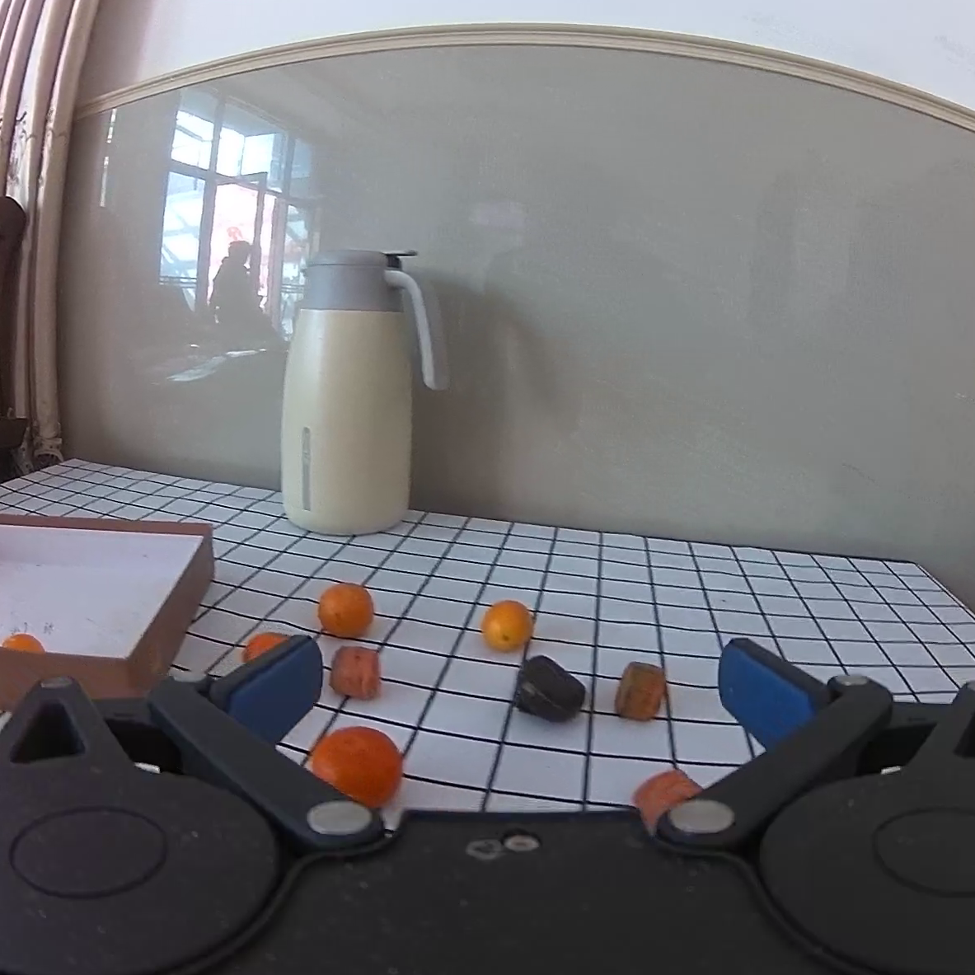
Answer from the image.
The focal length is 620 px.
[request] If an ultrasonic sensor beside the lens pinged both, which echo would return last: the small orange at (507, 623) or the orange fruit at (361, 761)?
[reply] the small orange
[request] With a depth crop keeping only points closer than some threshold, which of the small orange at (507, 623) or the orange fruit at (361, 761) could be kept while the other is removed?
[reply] the orange fruit
